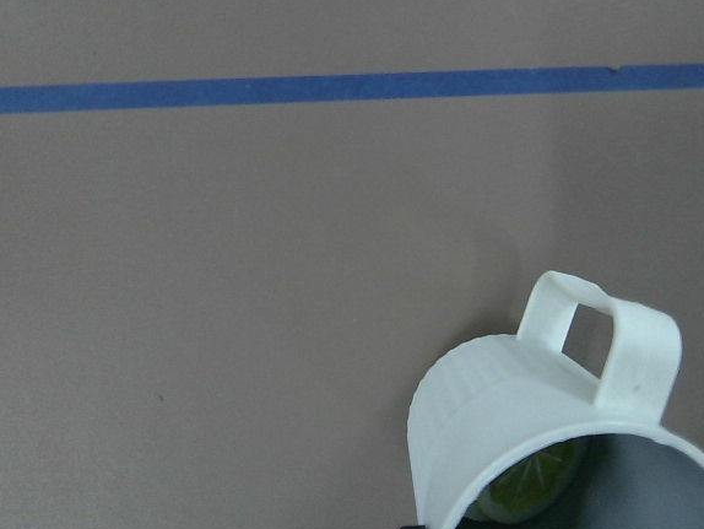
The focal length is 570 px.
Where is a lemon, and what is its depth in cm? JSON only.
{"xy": [530, 486], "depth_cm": 22.0}
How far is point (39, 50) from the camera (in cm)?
21.5
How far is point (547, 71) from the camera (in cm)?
22.7
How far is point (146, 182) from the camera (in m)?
0.222
